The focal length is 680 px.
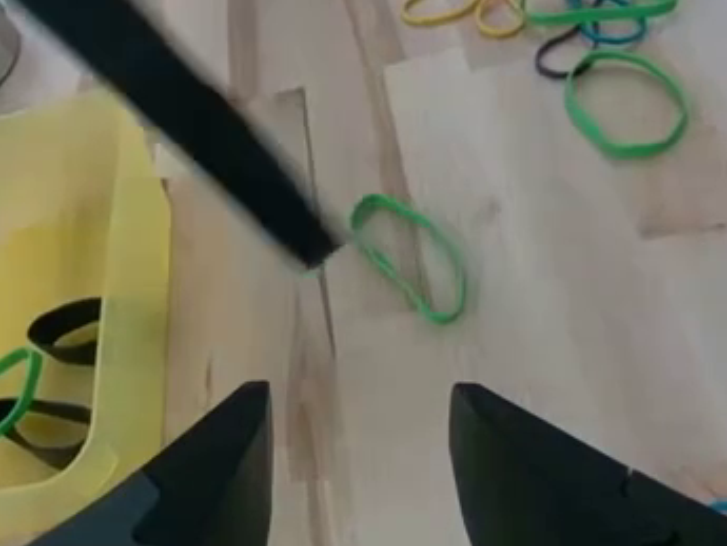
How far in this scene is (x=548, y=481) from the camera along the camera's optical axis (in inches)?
2.90

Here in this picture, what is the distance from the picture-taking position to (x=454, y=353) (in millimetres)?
276

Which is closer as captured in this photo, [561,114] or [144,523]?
[144,523]

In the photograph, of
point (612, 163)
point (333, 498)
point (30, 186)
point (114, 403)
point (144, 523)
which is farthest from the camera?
point (30, 186)

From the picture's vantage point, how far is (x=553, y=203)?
0.31 metres

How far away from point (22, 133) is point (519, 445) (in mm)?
305

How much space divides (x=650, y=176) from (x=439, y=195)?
9.0 cm

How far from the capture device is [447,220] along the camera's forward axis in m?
0.31

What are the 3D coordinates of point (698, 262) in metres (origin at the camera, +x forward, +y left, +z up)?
(0.280, -0.131, 0.004)

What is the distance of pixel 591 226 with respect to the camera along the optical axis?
29.8 centimetres

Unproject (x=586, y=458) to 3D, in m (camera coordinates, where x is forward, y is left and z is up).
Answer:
(0.080, -0.025, -0.021)

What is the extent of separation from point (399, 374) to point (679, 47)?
0.21 metres

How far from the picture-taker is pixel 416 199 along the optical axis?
1.058 ft

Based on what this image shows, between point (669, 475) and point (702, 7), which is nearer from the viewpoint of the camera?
point (669, 475)

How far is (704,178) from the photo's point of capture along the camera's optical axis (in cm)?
30.1

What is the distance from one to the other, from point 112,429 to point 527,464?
0.18 m

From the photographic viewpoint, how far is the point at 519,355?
27.1 centimetres

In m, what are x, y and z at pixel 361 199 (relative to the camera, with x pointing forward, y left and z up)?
(0.328, 0.002, 0.035)

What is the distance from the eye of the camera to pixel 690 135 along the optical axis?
1.032 ft

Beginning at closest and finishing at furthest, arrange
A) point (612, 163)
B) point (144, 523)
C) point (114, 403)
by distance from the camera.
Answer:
1. point (144, 523)
2. point (114, 403)
3. point (612, 163)

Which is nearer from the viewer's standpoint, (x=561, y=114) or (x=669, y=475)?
(x=669, y=475)

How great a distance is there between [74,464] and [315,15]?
0.30 m

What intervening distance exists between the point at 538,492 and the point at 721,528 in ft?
0.06
